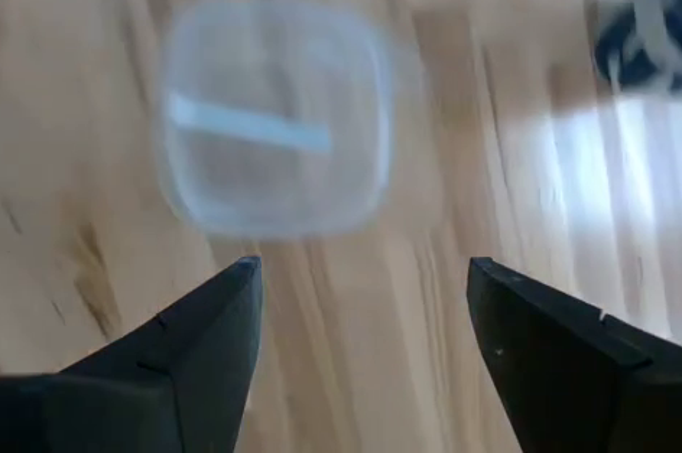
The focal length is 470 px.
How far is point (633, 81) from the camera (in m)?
0.29
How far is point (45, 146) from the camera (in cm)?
18.6
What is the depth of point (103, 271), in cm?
19.6
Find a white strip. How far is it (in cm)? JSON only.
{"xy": [256, 127], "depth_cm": 22.0}
